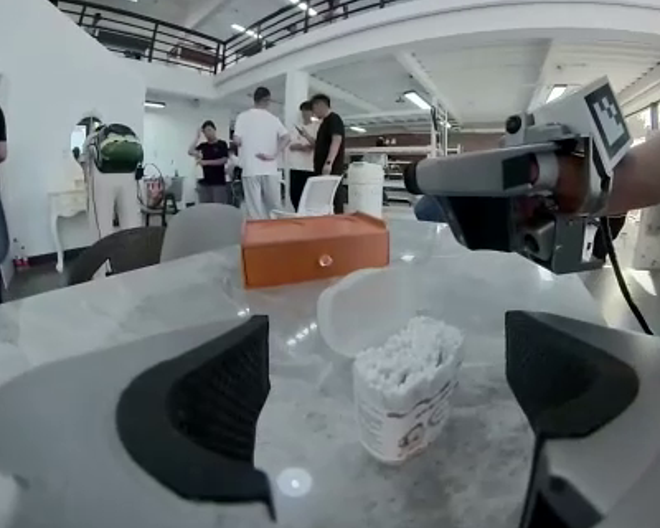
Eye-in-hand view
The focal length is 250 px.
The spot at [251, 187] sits 225 centimeters from the camera.
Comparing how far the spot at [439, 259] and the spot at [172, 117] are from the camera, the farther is the spot at [172, 117].
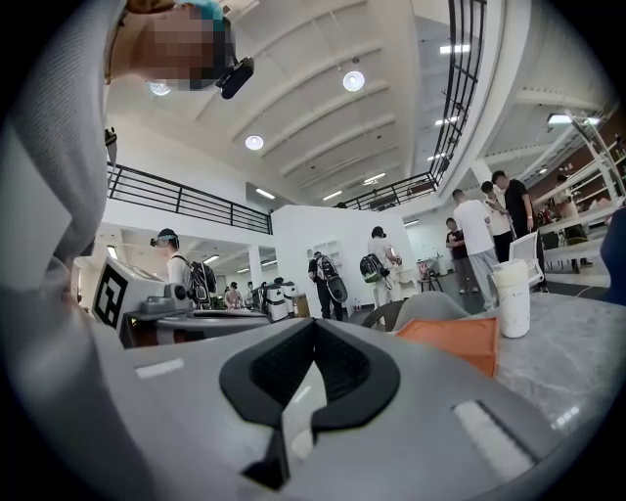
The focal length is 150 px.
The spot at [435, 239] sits 462 centimeters from the camera.
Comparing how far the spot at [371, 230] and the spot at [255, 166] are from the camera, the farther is the spot at [255, 166].
